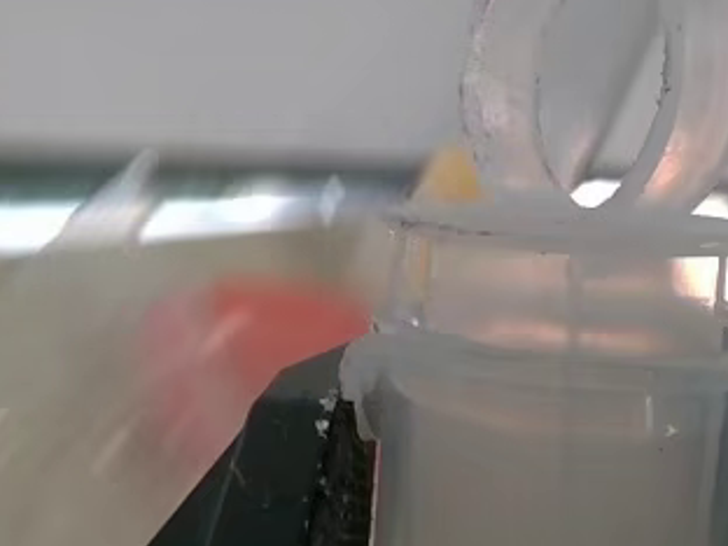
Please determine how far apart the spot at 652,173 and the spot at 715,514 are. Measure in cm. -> Approx. 3.2 cm.
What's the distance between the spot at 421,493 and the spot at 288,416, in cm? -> Approx. 1.5 cm.
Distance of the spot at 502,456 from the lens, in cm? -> Approx. 8.1 cm.
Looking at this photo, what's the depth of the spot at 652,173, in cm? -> Approx. 8.3 cm.
